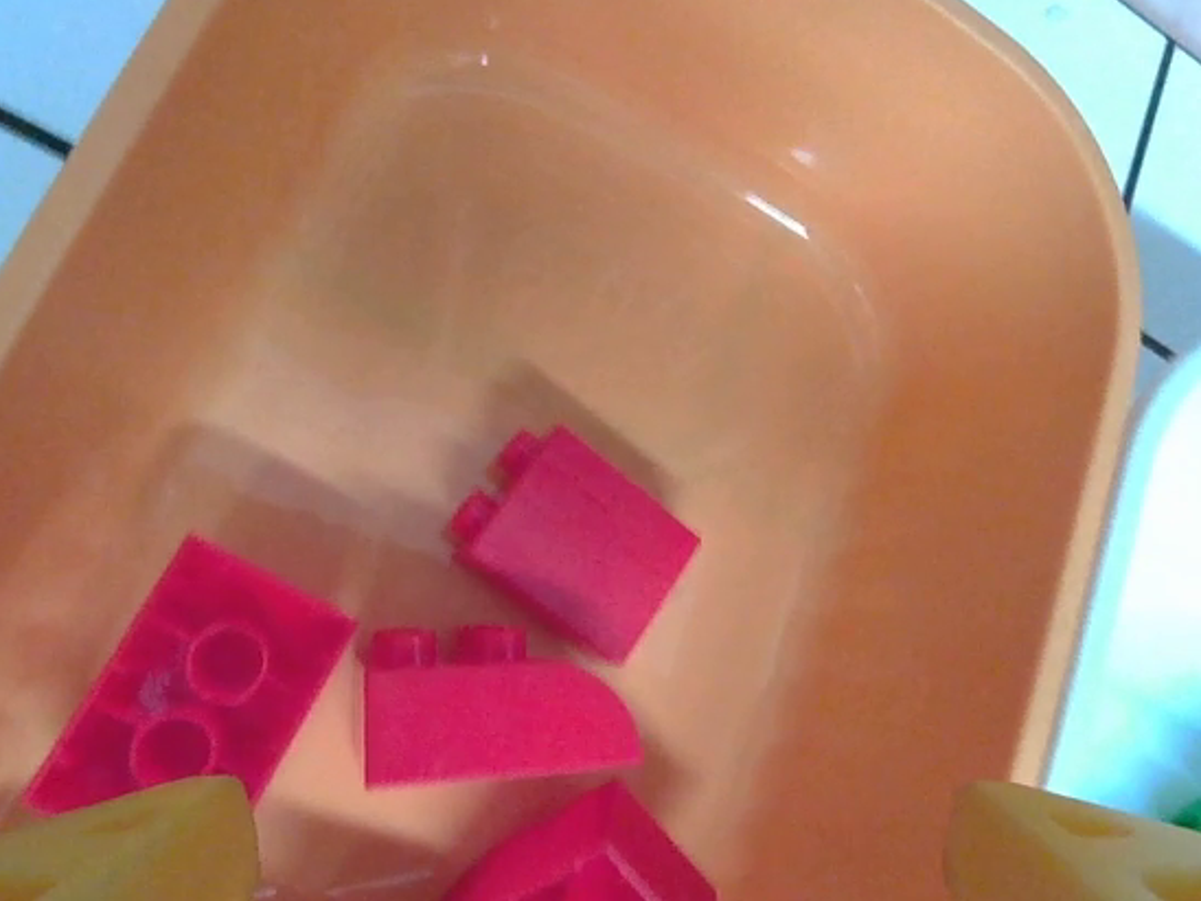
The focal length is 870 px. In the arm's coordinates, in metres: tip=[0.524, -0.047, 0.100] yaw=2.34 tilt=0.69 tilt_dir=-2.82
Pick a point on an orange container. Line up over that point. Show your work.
Orange container: at (943, 218)
Going straight down, the gripper lands at: (483, 755)
Offset right in the picture ≈ 0.094 m
Offset up in the picture ≈ 0.108 m
Picture right, in the arm's axes = (cos(yaw), sin(yaw)) = (cos(2.34), sin(2.34)) = (-0.696, 0.718)
Picture up, in the arm's axes = (-sin(yaw), cos(yaw)) = (-0.718, -0.696)
Move = offset right × picture right + offset up × picture up = 0.094 × (-0.696, 0.718) + 0.108 × (-0.718, -0.696) = (-0.143, -0.008) m
New position = tip + move = (0.524, -0.047) + (-0.143, -0.008) = (0.381, -0.055) m
Distance to move = √((-0.143)² + (-0.008)²) = 0.143 m
Already lined up (within 0.02 m)? 0.143 ≥ 0.02, so no
